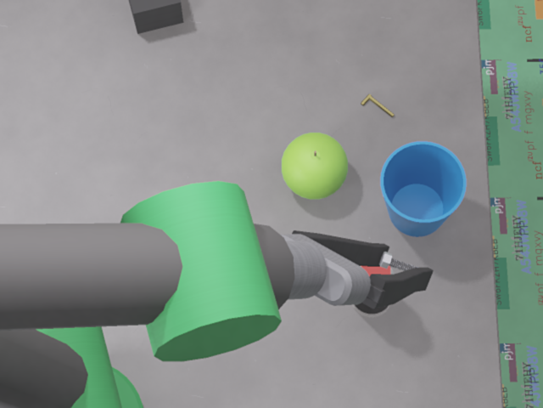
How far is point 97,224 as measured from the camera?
48.02 inches

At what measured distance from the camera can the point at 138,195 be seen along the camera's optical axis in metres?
1.820

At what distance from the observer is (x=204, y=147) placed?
6.024ft

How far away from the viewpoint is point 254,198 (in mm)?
1817

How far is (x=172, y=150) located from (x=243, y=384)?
0.266 metres

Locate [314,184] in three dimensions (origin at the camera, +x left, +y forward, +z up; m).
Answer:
(-0.044, 1.766, 0.020)

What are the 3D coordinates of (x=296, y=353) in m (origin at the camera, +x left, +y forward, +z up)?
(-0.026, 1.763, -0.153)

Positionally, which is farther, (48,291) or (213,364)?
(213,364)

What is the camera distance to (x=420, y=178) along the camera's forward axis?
1.805m

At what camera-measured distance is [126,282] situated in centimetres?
119.7

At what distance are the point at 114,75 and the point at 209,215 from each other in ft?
2.168

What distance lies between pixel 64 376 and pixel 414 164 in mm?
483

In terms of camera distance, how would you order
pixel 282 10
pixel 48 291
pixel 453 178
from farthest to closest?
pixel 282 10 → pixel 453 178 → pixel 48 291

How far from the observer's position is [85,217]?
1.812 meters

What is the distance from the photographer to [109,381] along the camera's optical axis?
1.545m

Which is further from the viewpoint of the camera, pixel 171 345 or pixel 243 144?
pixel 243 144

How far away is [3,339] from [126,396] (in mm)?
380
